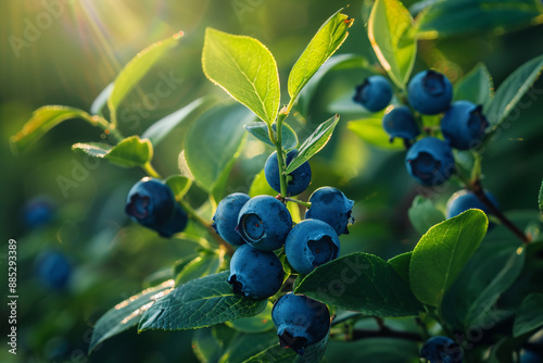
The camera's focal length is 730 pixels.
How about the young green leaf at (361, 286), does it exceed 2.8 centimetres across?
no

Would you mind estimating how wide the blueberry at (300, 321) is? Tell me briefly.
The blueberry at (300, 321) is roughly 1.5 centimetres across.

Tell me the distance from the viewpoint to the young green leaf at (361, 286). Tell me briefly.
The distance from the camera to the young green leaf at (361, 286) is 18.7 centimetres.

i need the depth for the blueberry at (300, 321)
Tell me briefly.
From where the picture was taken, the blueberry at (300, 321) is about 18.1 centimetres away.

